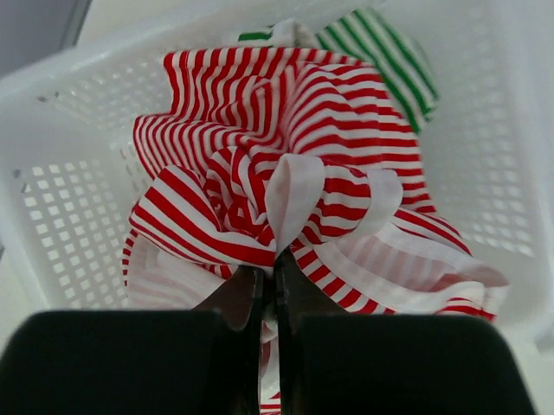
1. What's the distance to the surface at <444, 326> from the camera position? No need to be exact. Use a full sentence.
The surface at <444, 326> appears at a camera distance of 3 centimeters.
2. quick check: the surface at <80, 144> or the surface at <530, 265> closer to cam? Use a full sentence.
Of the two, the surface at <80, 144> and the surface at <530, 265>, the one nearest the camera is the surface at <530, 265>.
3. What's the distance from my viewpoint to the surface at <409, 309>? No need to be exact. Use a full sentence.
Measured from the camera, the surface at <409, 309> is 17 centimeters away.
